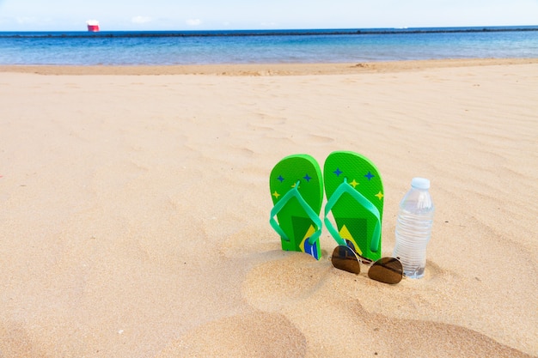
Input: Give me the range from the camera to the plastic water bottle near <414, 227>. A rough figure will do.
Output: 99 centimeters
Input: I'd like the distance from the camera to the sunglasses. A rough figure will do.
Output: 91 centimeters
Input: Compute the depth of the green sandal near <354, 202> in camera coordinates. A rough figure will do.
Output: 96 centimeters
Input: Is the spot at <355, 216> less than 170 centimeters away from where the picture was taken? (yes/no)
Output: yes
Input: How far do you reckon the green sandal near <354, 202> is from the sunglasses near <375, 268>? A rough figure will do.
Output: 13 centimeters
